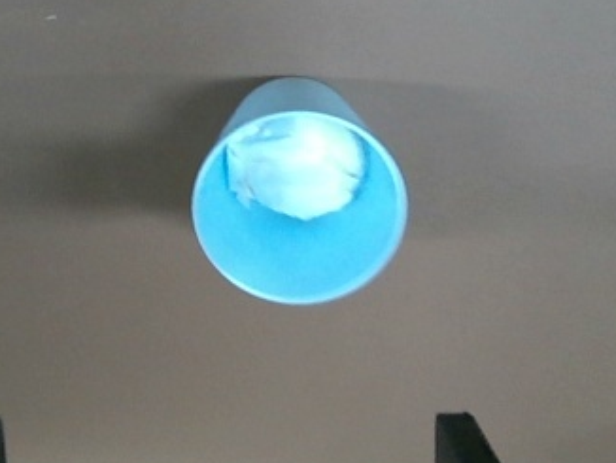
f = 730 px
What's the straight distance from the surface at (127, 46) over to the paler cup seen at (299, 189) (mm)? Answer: 96
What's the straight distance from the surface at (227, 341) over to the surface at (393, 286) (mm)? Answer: 89
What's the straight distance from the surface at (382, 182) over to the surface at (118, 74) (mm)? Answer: 126
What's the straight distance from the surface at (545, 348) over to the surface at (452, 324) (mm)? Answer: 52
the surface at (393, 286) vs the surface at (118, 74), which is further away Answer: surface at (393, 286)
